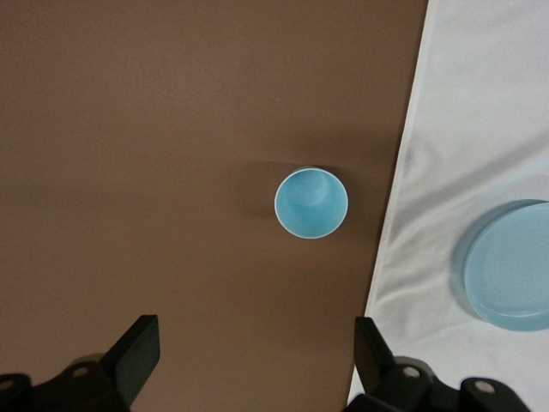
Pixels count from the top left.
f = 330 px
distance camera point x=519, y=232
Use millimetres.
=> Close to 432 millimetres.
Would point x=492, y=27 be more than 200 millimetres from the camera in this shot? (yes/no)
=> Yes.
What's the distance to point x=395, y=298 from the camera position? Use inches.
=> 18.4 inches, roughly.
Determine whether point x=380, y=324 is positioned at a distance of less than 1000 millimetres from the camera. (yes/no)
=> Yes.
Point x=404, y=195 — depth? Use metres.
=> Looks like 0.428 metres.
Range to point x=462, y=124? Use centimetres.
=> Looks like 40.2 centimetres.
